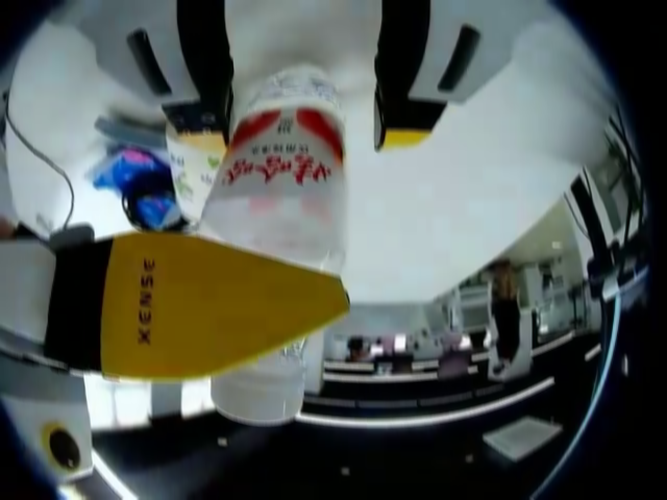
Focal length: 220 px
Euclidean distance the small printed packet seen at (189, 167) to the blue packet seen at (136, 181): 127 millimetres
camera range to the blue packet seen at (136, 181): 181 millimetres
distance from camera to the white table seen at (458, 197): 212 millimetres
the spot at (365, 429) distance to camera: 2731 millimetres
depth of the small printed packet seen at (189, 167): 125 millimetres
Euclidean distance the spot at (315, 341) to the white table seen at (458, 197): 5621 millimetres
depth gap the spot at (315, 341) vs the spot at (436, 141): 5073 millimetres
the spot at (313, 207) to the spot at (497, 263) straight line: 3545 millimetres
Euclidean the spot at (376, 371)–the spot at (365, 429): 1309 millimetres
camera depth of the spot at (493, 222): 242 millimetres
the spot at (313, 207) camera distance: 61 millimetres
